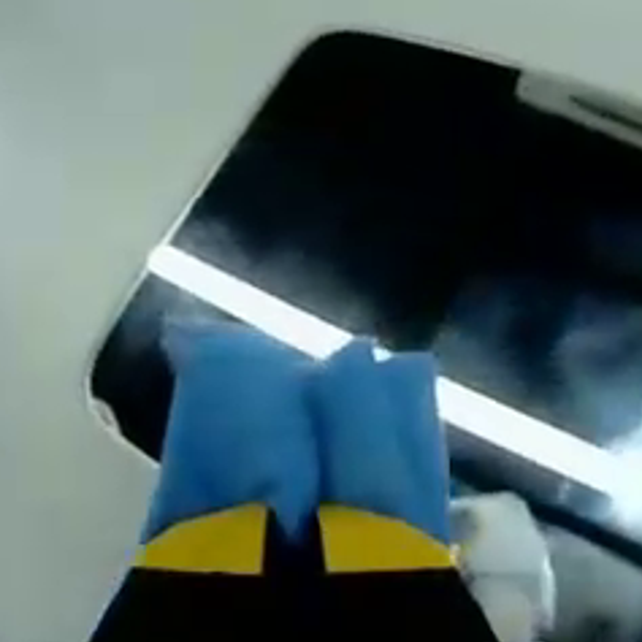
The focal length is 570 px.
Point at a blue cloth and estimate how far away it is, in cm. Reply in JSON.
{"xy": [272, 429], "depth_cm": 11.3}
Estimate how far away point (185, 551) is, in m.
0.086
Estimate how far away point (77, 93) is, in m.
0.241
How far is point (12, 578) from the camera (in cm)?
14.4
